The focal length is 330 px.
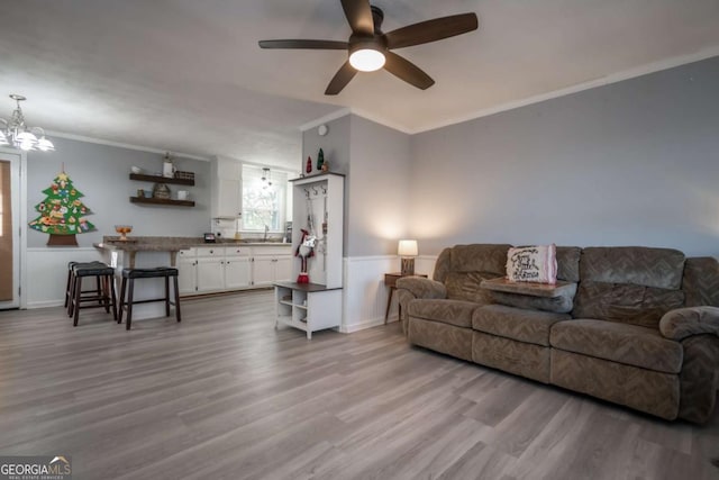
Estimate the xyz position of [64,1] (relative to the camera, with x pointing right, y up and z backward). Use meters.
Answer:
(-1.84, 1.49, -2.09)

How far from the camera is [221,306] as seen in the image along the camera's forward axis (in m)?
4.99

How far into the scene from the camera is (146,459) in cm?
159

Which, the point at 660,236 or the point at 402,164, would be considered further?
the point at 402,164

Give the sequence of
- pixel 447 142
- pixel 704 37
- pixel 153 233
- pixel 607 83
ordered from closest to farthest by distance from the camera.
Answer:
pixel 704 37 < pixel 607 83 < pixel 447 142 < pixel 153 233

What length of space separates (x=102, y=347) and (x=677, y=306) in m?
4.73

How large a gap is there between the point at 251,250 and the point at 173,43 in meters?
4.12

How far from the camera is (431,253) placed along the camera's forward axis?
428 centimetres

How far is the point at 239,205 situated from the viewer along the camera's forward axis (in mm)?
6340

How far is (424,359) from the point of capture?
2.99 meters

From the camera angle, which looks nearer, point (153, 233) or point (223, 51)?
point (223, 51)

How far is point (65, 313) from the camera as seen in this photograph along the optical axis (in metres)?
4.38

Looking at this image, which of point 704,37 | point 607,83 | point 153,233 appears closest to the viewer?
point 704,37

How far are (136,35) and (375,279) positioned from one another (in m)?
3.15

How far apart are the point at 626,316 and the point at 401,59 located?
2.52 metres

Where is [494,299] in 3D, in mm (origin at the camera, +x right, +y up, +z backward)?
(1231, -541, -3043)

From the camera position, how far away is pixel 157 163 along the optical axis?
5.69 meters

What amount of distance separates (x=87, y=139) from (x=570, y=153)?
6.37 m

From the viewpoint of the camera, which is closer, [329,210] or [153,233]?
[329,210]

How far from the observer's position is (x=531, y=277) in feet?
9.41

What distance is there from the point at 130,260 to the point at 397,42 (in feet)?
12.2

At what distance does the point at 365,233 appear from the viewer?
3.97m

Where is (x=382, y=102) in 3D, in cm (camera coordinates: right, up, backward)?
(25, 148, -361)
